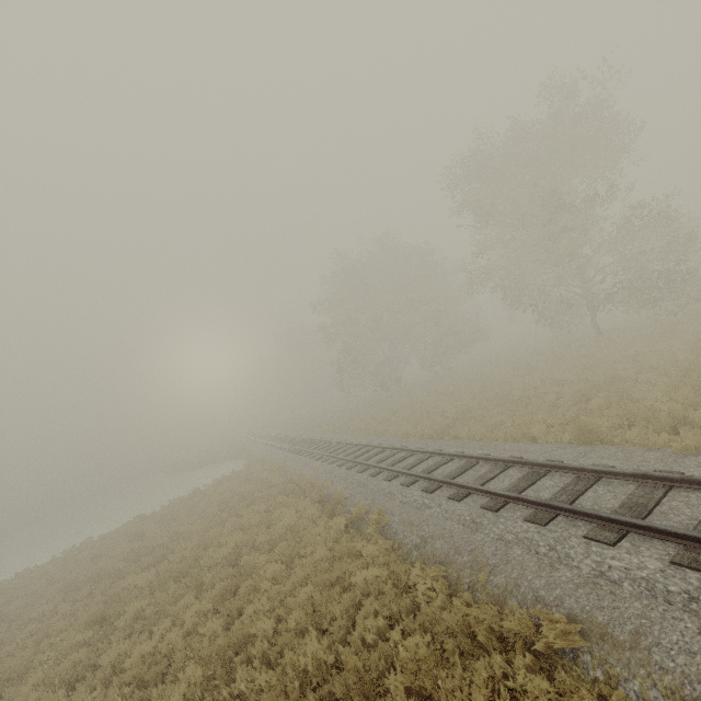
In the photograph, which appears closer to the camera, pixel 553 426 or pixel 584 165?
pixel 553 426

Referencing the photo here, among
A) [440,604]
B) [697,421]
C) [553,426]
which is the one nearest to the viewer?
[440,604]

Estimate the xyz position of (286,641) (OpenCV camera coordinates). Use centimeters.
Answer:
(-123, 559, 674)

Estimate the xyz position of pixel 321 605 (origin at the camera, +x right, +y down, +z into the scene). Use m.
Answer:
(-0.59, 5.22, 7.18)

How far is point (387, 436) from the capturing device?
2047cm

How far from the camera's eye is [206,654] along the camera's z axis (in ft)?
23.3

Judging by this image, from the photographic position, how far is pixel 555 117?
20547 millimetres

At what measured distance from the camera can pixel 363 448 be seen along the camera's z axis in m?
18.5

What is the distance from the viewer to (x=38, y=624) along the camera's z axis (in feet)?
40.2

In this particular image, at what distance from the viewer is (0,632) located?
533 inches

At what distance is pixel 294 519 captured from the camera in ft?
40.8

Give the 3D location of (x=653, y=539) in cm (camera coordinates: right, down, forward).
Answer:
(465, 290, 538)

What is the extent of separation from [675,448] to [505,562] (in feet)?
15.6

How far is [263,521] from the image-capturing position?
14.0 m

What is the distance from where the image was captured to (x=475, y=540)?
24.0 feet

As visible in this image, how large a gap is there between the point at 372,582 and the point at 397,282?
34.1 meters

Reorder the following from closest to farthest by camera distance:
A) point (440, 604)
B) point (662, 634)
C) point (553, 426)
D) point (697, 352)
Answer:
point (662, 634) < point (440, 604) < point (553, 426) < point (697, 352)

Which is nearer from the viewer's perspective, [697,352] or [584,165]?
[697,352]

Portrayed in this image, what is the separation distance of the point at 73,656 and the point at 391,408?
76.4 ft

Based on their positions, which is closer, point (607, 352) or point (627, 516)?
point (627, 516)
